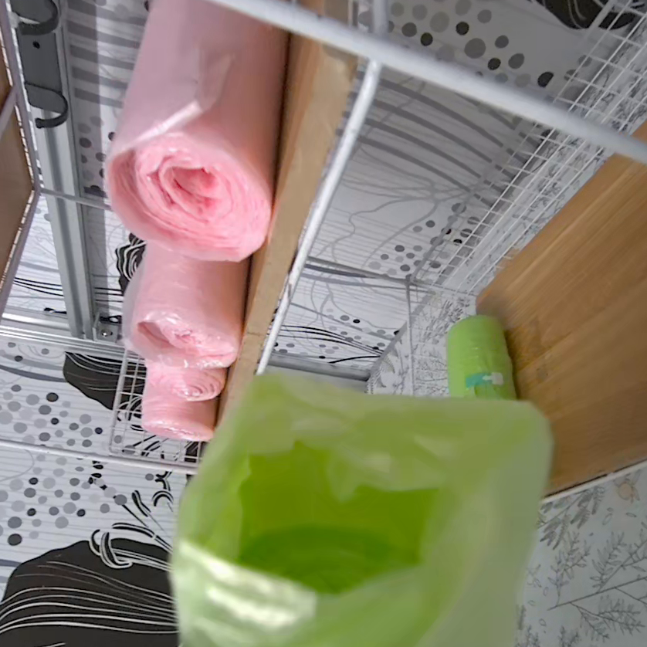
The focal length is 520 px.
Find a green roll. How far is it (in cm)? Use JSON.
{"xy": [482, 377], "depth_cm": 39.9}
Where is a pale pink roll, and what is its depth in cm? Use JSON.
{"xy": [184, 299], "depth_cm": 20.3}
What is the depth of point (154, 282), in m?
0.21
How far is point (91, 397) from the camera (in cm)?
72.5
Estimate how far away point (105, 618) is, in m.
0.62
